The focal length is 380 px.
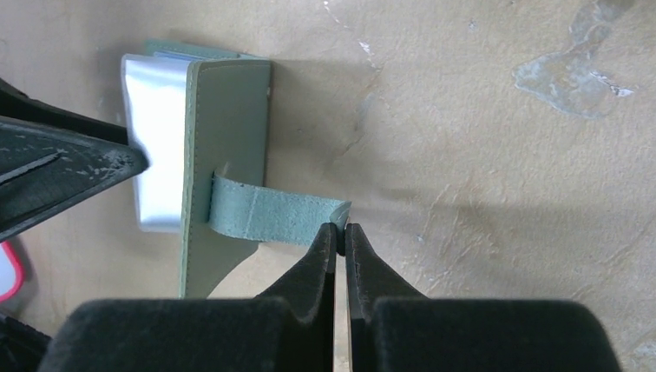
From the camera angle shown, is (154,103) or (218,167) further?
(154,103)

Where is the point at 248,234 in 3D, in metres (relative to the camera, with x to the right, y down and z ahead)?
(-0.032, 0.019, 0.153)

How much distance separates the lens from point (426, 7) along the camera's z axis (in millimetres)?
151

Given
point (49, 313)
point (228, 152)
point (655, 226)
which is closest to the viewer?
point (655, 226)

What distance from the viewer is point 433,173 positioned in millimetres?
163

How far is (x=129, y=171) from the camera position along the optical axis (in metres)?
0.192

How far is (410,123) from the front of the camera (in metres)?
0.164

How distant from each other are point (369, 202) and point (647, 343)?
12.2 cm

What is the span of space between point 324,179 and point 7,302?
18.45 inches

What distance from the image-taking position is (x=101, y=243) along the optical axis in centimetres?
31.5

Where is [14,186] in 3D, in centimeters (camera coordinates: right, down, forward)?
(-14.4, 0.0, 17.9)

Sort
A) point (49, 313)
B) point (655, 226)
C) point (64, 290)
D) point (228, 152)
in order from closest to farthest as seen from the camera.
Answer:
point (655, 226) → point (228, 152) → point (64, 290) → point (49, 313)

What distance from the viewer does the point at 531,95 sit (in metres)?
0.138

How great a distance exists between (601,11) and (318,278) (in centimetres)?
12.9

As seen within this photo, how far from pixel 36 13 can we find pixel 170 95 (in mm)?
204

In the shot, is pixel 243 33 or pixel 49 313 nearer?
pixel 243 33

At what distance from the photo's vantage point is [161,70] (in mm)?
179

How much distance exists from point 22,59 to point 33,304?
0.257 meters

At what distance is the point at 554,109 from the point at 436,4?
0.202 feet

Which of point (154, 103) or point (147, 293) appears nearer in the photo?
point (154, 103)

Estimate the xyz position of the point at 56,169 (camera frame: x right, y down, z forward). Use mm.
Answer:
(-128, -8, 182)

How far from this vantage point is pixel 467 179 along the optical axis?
15.6 centimetres

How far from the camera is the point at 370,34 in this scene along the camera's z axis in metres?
0.165
